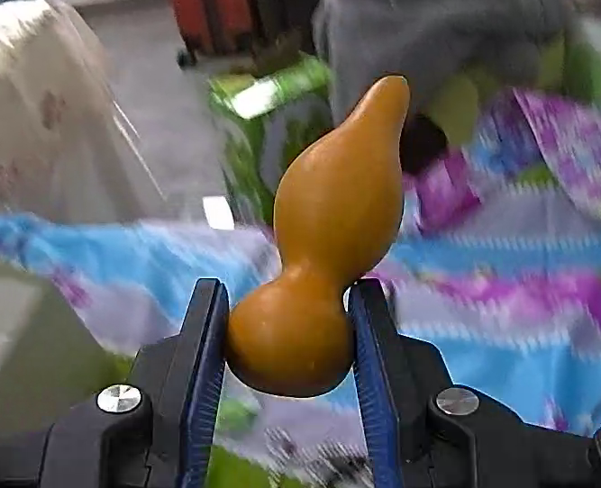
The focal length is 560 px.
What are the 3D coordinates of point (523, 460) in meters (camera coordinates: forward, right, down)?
(0.070, 0.031, 0.032)

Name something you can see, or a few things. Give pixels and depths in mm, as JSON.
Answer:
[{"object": "cloth", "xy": [558, 300], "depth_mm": 382}, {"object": "orange gourd ornament", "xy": [332, 246], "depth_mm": 117}]

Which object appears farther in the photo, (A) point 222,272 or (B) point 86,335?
(A) point 222,272

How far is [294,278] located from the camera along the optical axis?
0.12m

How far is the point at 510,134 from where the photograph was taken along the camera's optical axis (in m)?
0.58

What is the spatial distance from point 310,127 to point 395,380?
0.79m

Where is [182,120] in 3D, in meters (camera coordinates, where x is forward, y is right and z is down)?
(1.479, -0.327, -0.338)

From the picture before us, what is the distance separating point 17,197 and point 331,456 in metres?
0.56

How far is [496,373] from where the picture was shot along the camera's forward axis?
1.181ft

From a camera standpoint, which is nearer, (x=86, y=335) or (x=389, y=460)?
(x=389, y=460)

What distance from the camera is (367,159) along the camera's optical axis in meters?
0.12

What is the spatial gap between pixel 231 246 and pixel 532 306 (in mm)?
256

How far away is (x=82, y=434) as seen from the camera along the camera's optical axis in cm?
7.3

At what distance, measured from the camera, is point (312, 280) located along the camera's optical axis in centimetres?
11.4

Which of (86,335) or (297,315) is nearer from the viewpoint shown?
(297,315)

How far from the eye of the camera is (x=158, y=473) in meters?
0.07

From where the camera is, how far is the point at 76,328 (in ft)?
1.15

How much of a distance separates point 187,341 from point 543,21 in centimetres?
57.9
